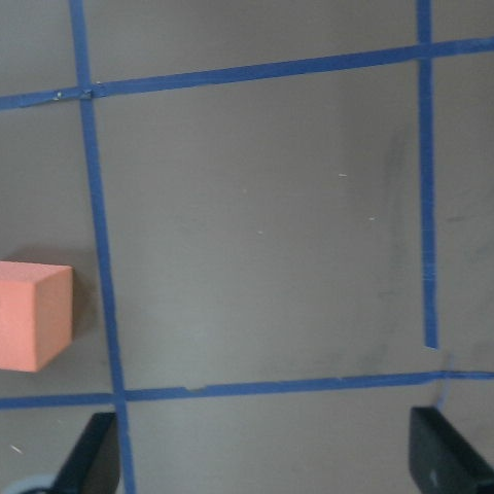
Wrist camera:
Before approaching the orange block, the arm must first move 15 cm to the left and 0 cm up.
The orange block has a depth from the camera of 31 cm.
